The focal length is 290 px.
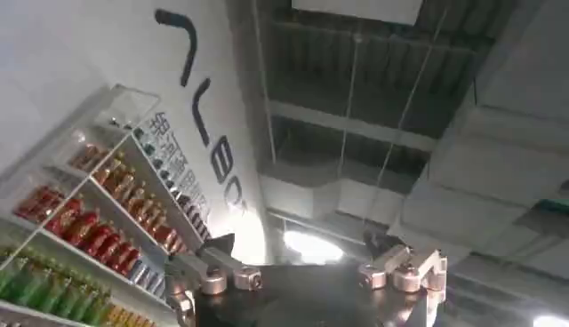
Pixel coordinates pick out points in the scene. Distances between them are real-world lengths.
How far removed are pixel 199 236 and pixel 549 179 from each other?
2.96m

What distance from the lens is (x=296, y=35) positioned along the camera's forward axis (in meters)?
3.53

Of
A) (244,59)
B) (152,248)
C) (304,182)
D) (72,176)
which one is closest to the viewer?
(72,176)

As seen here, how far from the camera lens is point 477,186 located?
2.63 meters

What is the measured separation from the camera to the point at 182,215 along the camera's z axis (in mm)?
2283

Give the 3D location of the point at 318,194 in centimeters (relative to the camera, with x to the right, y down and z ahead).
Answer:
(52.1, 42.5, 470.0)

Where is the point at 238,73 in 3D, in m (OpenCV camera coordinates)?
(-0.521, -1.030, 3.158)

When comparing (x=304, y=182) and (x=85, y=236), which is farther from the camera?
(x=304, y=182)

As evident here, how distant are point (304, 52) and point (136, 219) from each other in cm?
279.5

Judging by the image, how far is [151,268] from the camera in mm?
2477

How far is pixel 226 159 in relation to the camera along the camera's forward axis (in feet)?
11.52

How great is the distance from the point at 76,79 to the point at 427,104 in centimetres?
323.1

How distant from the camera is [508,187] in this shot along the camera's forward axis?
2493 mm

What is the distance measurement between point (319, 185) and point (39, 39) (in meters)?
3.76

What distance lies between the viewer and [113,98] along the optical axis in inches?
65.44

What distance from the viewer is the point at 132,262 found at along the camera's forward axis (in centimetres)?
205.0

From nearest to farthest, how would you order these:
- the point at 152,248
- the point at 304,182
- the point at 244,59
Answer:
the point at 152,248 < the point at 244,59 < the point at 304,182

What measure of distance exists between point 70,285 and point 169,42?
1686 mm

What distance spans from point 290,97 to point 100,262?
2683 mm

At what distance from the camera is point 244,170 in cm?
415.9

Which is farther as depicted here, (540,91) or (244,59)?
(244,59)

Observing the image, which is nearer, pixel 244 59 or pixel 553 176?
pixel 553 176

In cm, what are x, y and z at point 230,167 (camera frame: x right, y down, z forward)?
(-71.3, -0.4, 371.3)
